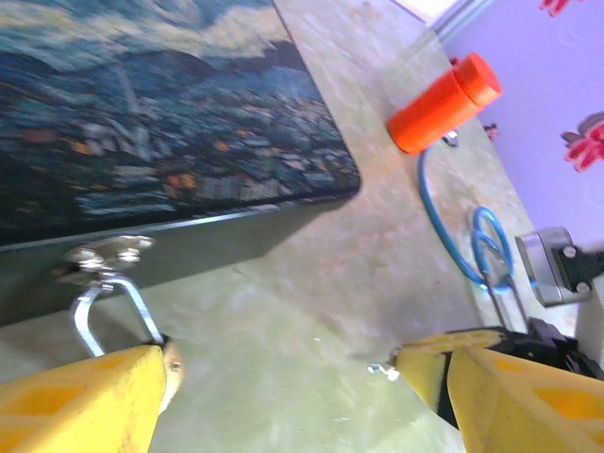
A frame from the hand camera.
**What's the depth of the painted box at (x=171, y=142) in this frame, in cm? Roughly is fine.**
13 cm.

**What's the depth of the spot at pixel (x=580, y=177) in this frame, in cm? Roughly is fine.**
61 cm.

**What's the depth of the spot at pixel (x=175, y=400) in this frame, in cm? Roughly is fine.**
17 cm.

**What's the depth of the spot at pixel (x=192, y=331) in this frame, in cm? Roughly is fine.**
19 cm.

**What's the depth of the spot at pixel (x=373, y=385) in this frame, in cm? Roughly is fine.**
25 cm.

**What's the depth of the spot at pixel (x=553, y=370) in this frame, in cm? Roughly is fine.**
8 cm.

